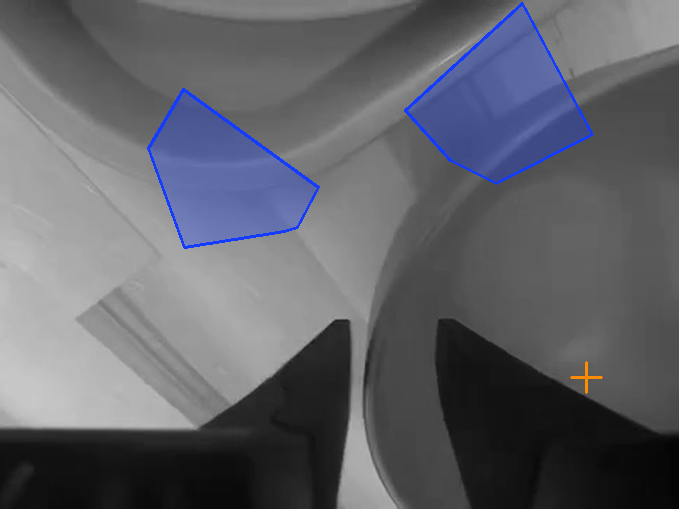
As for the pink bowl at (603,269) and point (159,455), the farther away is the pink bowl at (603,269).
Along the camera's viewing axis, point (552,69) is 0.152 metres out.
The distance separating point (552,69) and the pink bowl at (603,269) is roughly 0.075 metres.
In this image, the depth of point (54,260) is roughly 0.165 metres.
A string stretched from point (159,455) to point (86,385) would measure 0.179 metres.
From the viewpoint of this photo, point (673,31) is 0.150 metres away.
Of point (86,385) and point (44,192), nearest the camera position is point (44,192).
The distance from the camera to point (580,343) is 0.173 metres.
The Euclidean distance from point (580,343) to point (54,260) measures 0.198 metres.
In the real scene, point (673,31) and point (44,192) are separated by 0.219 metres, point to point.
